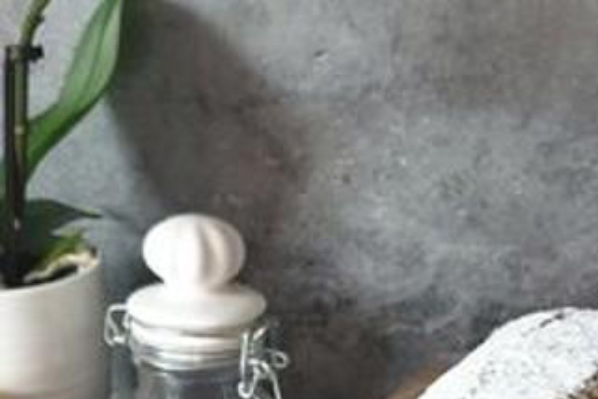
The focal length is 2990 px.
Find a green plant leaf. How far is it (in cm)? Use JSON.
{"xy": [49, 219], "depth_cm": 117.6}
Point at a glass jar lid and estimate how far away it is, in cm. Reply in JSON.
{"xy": [189, 295], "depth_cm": 112.9}
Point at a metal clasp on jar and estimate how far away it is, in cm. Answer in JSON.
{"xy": [267, 386], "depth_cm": 122.5}
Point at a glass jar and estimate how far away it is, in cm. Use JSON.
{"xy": [192, 379], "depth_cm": 115.1}
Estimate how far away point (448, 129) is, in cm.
121.3
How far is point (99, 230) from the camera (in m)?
1.232
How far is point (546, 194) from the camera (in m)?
1.223
